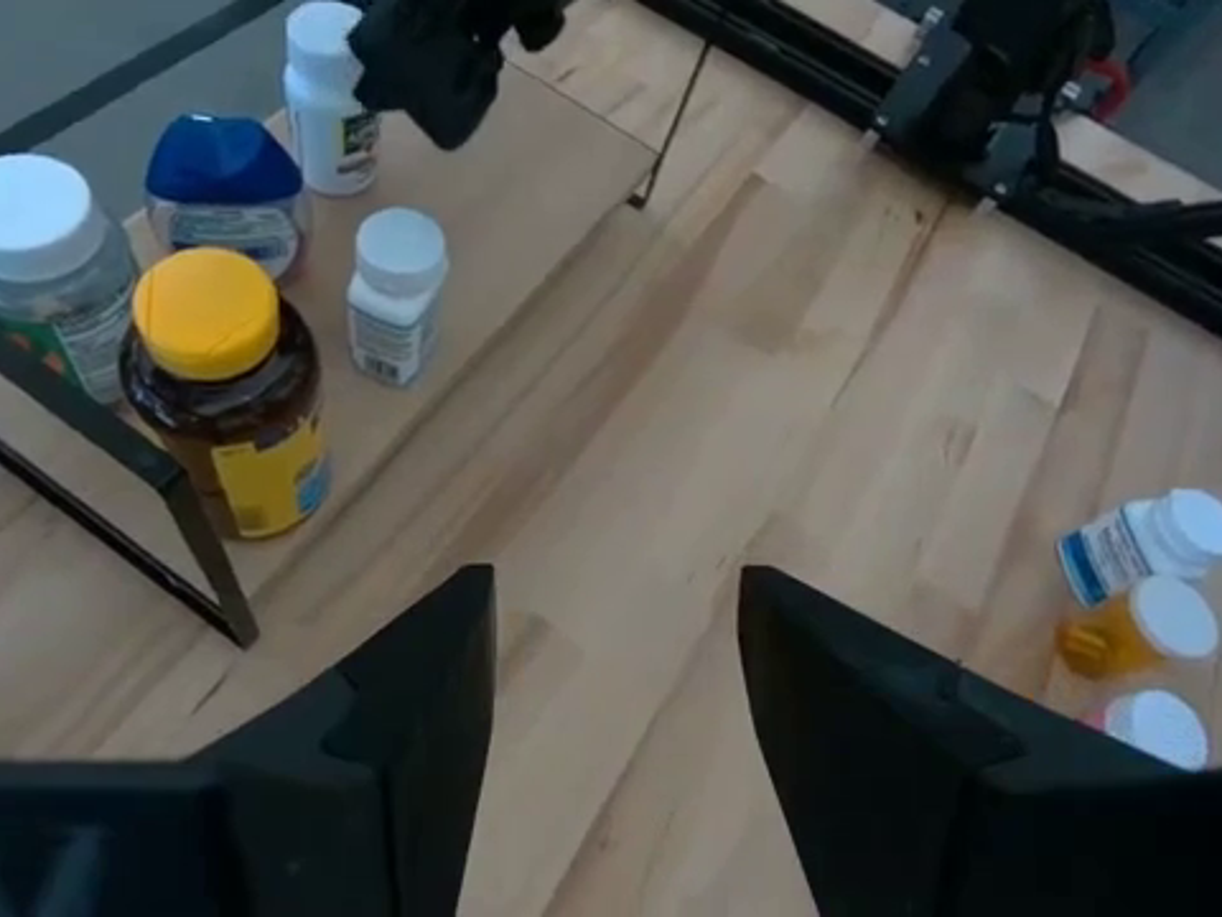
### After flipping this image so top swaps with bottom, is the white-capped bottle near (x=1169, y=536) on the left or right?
Right

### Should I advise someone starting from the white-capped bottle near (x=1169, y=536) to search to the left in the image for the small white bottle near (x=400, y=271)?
Yes

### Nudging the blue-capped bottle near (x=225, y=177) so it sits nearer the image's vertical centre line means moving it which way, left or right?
Right

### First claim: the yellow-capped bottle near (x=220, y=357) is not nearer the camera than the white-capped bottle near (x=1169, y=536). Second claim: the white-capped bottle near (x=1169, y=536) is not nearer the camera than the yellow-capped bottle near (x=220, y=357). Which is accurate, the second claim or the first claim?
The second claim

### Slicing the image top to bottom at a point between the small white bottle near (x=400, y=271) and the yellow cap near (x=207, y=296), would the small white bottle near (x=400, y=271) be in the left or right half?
Right

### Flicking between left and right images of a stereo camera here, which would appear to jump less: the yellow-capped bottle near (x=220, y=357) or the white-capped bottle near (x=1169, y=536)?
The white-capped bottle

